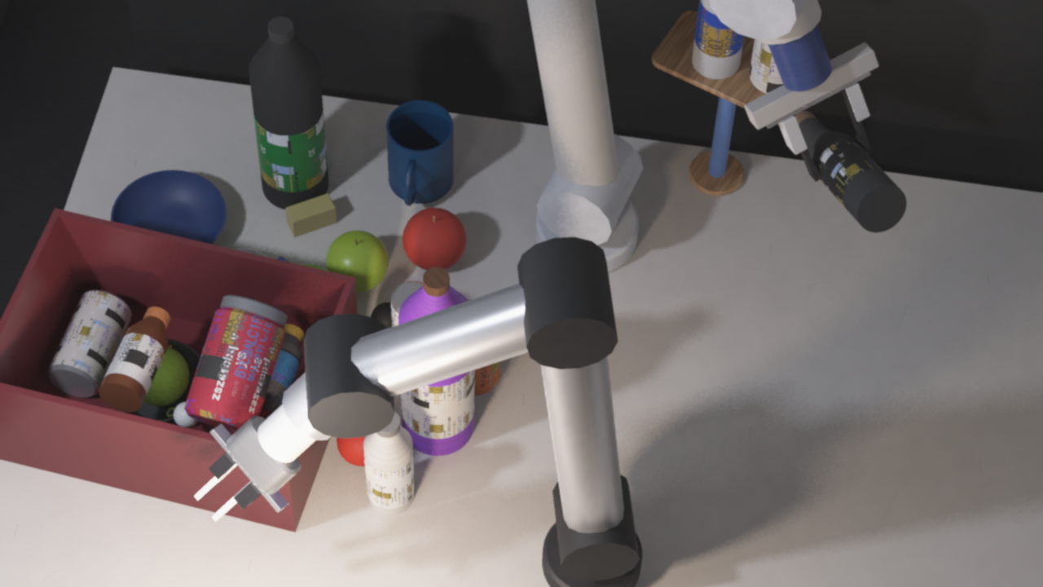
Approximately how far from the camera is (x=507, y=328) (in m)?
2.20

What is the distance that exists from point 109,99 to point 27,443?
1.913 feet

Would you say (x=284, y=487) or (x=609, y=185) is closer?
(x=284, y=487)

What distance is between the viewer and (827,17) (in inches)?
116.40

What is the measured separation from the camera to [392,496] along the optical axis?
264.8 cm

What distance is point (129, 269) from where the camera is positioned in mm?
2775

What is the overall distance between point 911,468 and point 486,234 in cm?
62.5

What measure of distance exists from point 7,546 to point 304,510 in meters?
0.35

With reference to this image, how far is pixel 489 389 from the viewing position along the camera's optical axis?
2.78m

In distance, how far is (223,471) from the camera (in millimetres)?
2419

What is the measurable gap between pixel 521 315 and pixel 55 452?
747 mm

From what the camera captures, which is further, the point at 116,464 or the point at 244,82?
the point at 244,82

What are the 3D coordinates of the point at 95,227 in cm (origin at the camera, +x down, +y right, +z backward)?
(-8.0, -51.5, -271.8)

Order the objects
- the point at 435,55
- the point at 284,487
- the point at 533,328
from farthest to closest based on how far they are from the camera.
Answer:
the point at 435,55, the point at 284,487, the point at 533,328

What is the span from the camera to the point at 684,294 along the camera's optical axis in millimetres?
2880

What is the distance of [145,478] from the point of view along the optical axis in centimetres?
265.6

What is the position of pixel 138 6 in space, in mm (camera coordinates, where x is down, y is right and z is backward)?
(-403, -537, -3152)
